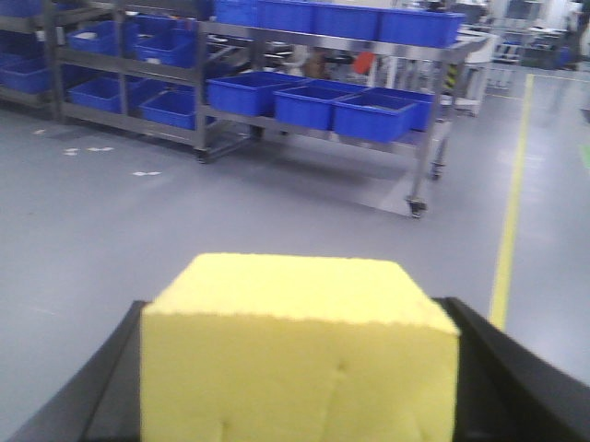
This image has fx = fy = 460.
camera-to-wheeled steel shelf located at (423, 160) distance - 2.3 m.
the point at (246, 235) z-depth - 2.1 m.
the point at (366, 45) observed depth - 2.2 m.
the point at (94, 136) distance from lens - 3.3 m.
foreground pick, the point at (76, 415) vs the point at (261, 224) - The point at (76, 415).
the point at (180, 257) depth value - 1.9 m.
distance from camera to the point at (27, 160) - 2.8 m.
